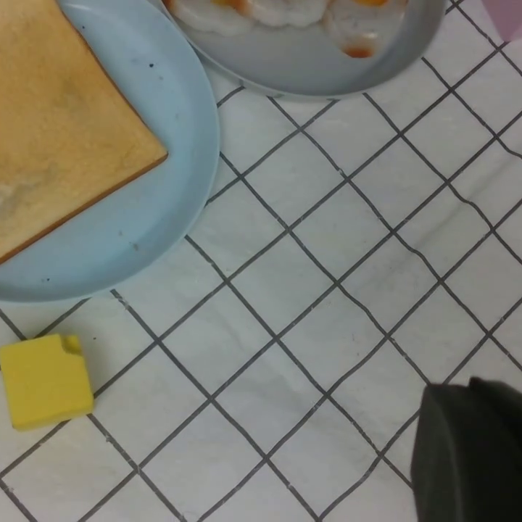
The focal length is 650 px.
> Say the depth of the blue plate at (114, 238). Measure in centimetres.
around 34.0 cm
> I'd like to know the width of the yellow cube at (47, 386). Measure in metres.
around 0.035 m
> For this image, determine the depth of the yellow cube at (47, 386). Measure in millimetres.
around 285 mm
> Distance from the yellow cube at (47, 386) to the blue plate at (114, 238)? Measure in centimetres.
around 9.0 cm
